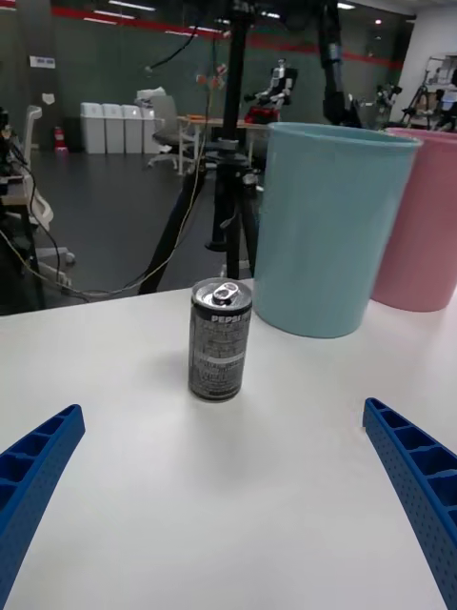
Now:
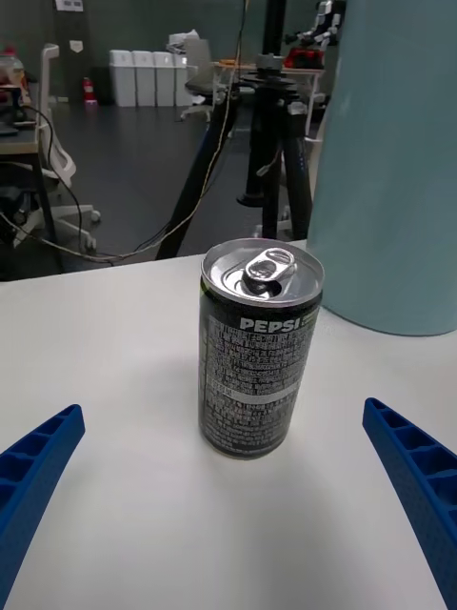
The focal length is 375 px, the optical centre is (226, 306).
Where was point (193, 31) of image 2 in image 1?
[160, 88]
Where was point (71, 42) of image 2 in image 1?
[44, 95]
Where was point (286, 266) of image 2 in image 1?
[234, 291]
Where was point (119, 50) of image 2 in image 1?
[89, 103]
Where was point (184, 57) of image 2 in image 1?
[151, 110]
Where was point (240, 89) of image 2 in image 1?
[206, 164]
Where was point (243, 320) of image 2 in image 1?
[213, 317]
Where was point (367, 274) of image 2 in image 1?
[289, 299]
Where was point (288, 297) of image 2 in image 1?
[234, 305]
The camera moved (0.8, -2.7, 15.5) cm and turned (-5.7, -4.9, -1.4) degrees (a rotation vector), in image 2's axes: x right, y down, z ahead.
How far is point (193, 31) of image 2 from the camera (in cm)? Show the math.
Match in image 1: (160, 88)
Lens distortion: small
With the camera's turn undone = (160, 88) rotated by (5.7, 4.9, 1.4) degrees = (195, 36)
Disparity in y = 36 − 31 = 5 px, too small to triangulate
Depth ≈ 551.6 cm
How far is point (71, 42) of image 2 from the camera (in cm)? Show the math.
Match in image 1: (44, 95)
Lens distortion: small
With the camera's turn undone = (44, 95) rotated by (5.7, 4.9, 1.4) degrees = (78, 48)
Disparity in x = 78 − 71 = 7 px, too small to triangulate
Depth ≈ 521.0 cm
